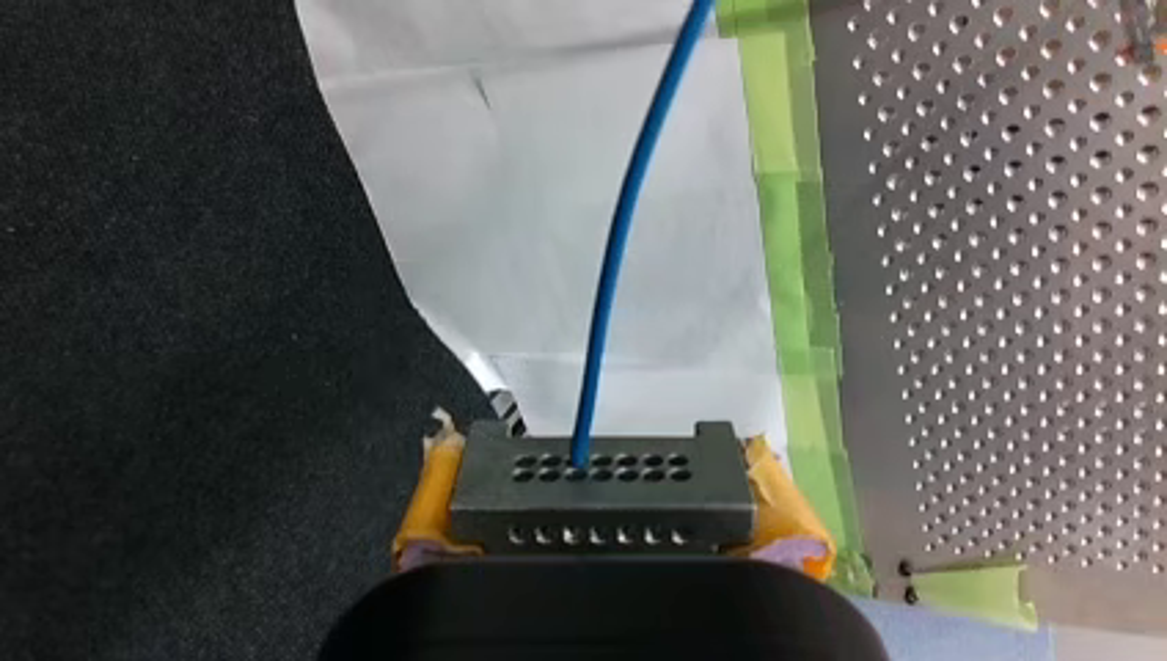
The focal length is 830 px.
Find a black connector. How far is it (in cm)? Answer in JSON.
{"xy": [606, 483], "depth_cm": 11.5}
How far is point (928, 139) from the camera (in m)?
0.456
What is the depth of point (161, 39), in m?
0.553
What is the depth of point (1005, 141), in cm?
43.8
